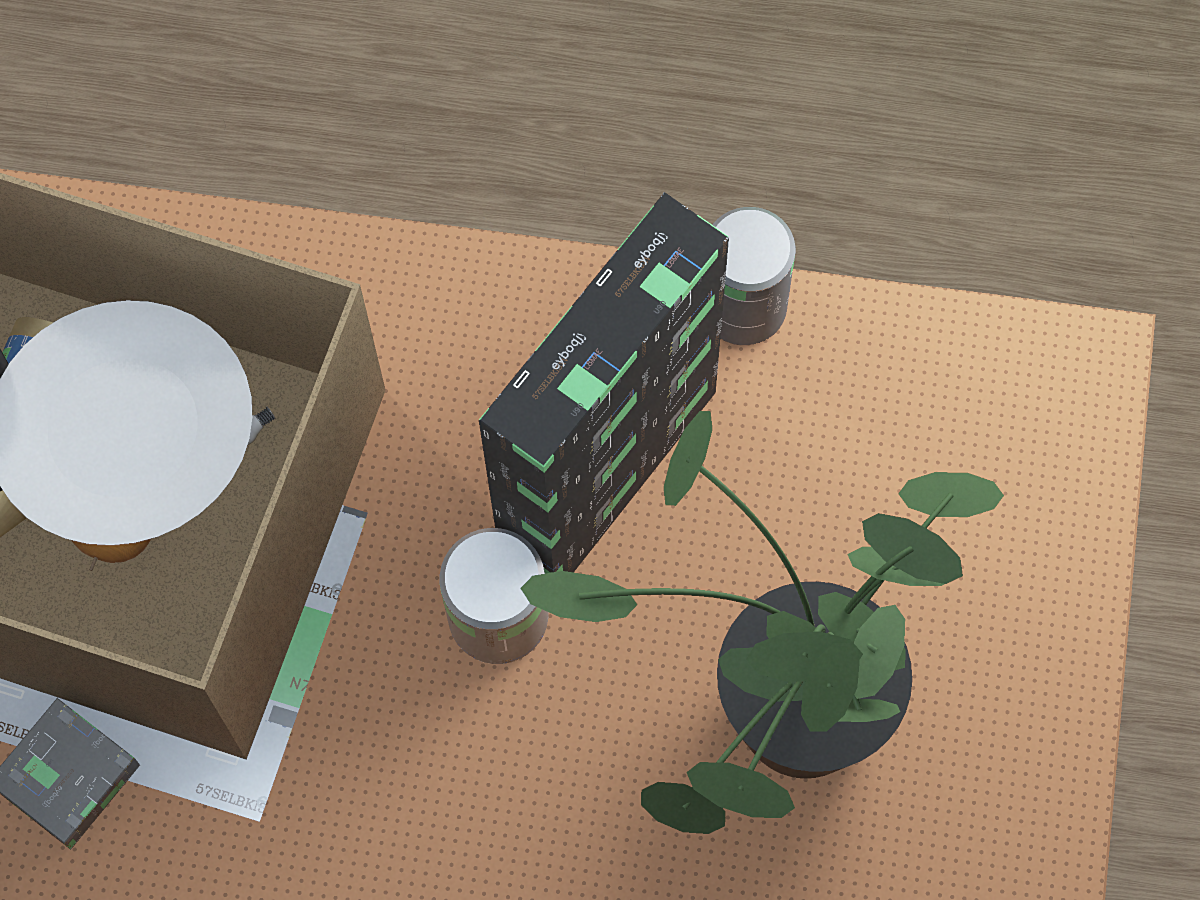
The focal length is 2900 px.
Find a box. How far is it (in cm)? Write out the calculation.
Location: (64, 773)
Opposite edges: (28, 816), (98, 730)
Apparent size = √((98 - 28)² + (816 - 730)²) = 111 px
Real size ≈ 7.8 cm
Depth = focal length × real size / apparent size = 2900 × 7.8 / 111 = 203.8 cm
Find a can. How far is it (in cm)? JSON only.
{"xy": [492, 595], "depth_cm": 203.4}
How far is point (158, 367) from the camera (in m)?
2.05
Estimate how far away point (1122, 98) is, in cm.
318.3
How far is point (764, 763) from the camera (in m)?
2.10
